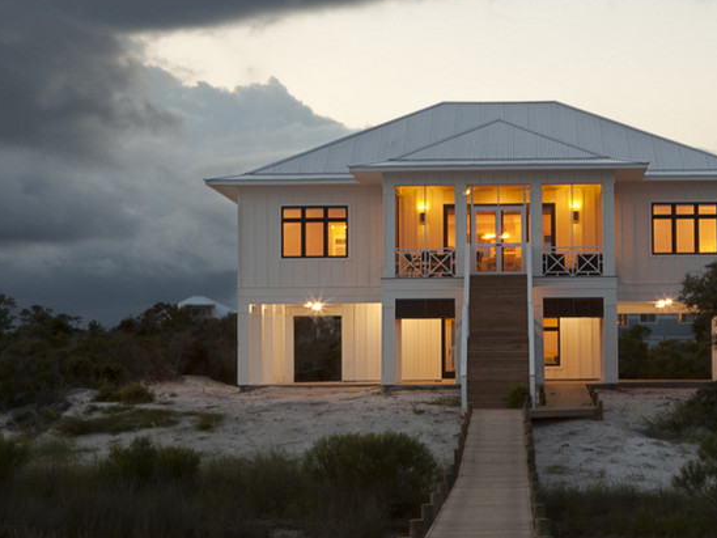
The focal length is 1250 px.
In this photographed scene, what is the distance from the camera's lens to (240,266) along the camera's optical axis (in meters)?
32.4

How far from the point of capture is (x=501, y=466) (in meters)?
19.6

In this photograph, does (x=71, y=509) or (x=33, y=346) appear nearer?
(x=71, y=509)

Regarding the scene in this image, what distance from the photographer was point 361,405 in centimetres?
2745

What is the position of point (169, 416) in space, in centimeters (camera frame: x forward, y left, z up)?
(2762, 408, -321)

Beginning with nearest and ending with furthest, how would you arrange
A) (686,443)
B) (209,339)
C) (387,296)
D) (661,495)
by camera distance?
1. (661,495)
2. (686,443)
3. (387,296)
4. (209,339)

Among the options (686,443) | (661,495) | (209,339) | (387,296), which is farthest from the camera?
(209,339)

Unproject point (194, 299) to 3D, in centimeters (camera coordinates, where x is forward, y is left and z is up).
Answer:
(6143, 790, -146)

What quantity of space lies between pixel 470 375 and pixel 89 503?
902 centimetres

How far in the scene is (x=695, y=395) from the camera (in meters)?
26.0

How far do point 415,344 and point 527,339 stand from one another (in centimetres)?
659

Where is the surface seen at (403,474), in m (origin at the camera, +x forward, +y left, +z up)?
(20.75, -0.75, -3.41)

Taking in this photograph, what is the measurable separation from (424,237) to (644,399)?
7.42 m

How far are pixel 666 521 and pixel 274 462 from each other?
291 inches

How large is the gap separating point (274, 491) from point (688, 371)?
2208 centimetres

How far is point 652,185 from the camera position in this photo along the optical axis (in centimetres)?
3126

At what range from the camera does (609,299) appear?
29.4 meters

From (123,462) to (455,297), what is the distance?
1061 cm

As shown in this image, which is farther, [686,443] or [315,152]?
[315,152]

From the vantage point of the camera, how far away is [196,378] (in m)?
36.9

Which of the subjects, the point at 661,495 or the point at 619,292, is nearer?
the point at 661,495

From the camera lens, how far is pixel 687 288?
27.0 meters

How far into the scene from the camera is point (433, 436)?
24.2 metres
